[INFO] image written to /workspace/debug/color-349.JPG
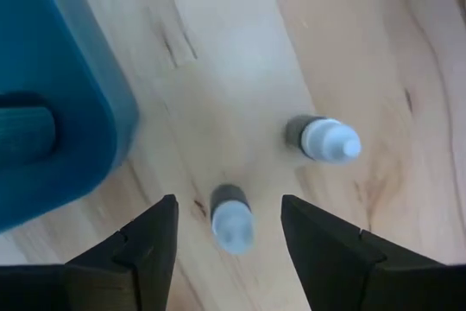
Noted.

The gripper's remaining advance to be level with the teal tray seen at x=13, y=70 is 4.5 cm.
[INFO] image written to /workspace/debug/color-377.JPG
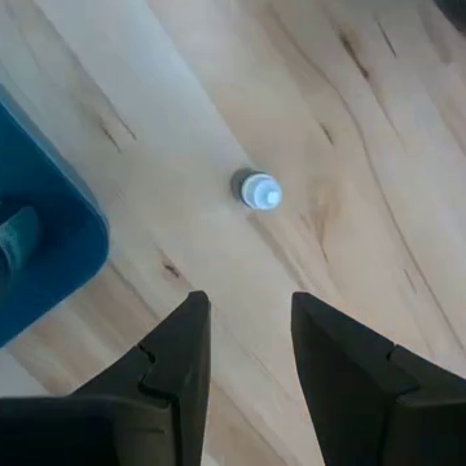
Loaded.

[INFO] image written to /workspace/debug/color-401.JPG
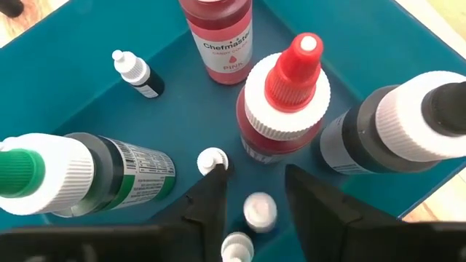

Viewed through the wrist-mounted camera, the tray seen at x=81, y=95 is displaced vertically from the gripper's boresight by 2.0 cm up.
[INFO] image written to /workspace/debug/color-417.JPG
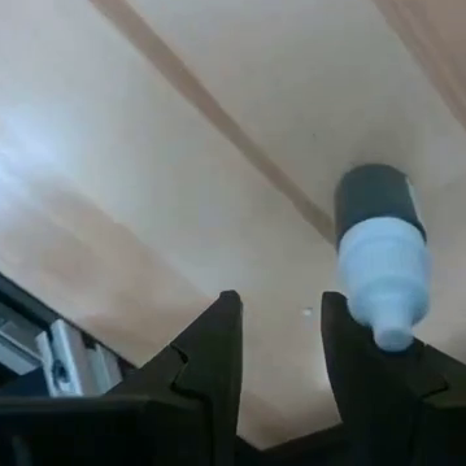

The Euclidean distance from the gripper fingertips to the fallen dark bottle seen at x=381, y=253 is 3.4 cm.
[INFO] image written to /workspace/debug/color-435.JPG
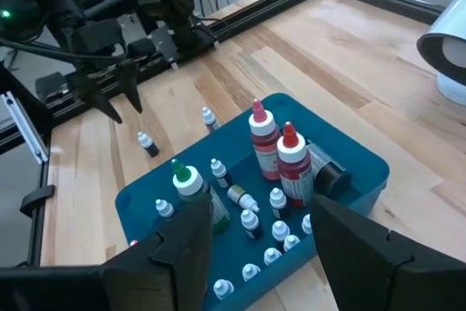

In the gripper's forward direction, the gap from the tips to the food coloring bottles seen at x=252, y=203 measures 19.7 cm.
